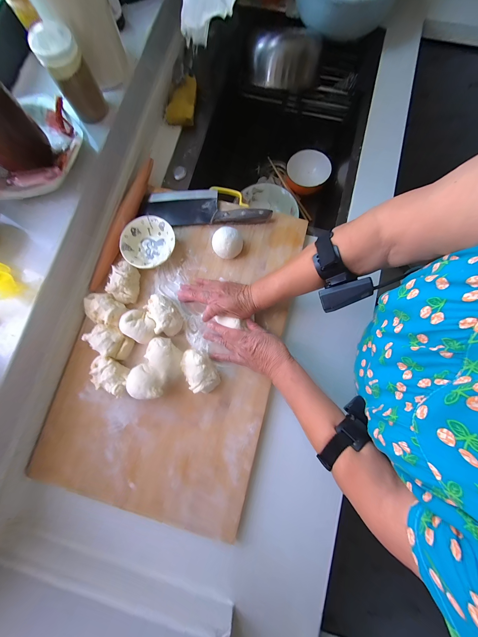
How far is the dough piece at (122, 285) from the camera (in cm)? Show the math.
Edges: (123, 260), (123, 304)
Real size: about 8.8 cm
Size in the image = 304 - 260 = 44 px
Focal length: about 220 px
Depth = focal length * real size / size in the image = 220 * 8.8 / 44 = 44.0 cm
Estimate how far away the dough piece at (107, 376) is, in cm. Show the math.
Edges: (90, 369), (126, 383)
Real size: about 7.2 cm
Size in the image = sqrt((126 - 90)^2 + (383 - 369)^2) = 39 px
Depth = focal length * real size / size in the image = 220 * 7.2 / 39 = 40.6 cm
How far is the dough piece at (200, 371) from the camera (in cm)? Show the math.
Edges: (191, 348), (208, 392)
Real size: about 8.7 cm
Size in the image = sqrt((208 - 191)^2 + (392 - 348)^2) = 47 px
Depth = focal length * real size / size in the image = 220 * 8.7 / 47 = 40.7 cm
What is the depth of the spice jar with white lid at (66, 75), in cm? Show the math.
Edges: (38, 22), (103, 119)
Real size: about 20.3 cm
Size in the image = sqrt((103 - 38)^2 + (119 - 22)^2) = 117 px
Depth = focal length * real size / size in the image = 220 * 20.3 / 117 = 38.2 cm
